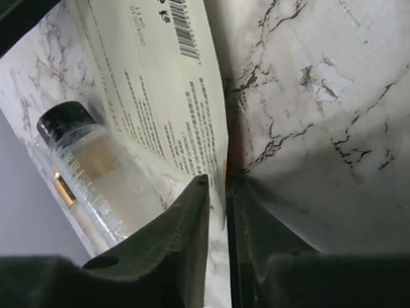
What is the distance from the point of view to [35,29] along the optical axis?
0.264m

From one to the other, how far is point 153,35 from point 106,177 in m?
0.102

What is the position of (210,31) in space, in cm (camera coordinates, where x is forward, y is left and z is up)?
(11.7, -0.2, 3.6)

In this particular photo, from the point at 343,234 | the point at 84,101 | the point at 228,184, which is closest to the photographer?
the point at 343,234

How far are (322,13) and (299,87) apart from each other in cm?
2.2

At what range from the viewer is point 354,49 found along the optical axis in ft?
0.280

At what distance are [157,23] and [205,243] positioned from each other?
7.6cm

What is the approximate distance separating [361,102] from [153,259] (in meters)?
0.058

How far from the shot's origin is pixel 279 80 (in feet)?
0.357

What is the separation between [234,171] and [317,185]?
0.133 feet

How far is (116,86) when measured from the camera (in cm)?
19.1

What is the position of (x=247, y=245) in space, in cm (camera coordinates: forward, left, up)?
(8.5, -0.9, -1.9)

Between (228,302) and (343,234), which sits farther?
(228,302)

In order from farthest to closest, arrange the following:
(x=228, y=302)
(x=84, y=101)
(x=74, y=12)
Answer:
(x=84, y=101), (x=228, y=302), (x=74, y=12)

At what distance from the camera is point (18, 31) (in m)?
0.195

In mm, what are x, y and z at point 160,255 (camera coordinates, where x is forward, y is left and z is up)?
(80, 9, -20)

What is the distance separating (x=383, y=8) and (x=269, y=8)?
1.24 inches

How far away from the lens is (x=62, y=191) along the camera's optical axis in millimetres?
263

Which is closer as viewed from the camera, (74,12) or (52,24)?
(74,12)

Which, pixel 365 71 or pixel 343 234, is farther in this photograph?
pixel 343 234

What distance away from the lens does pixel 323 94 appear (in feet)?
0.323

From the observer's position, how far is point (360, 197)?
10.5 cm

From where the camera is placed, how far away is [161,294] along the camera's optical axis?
6.2 centimetres
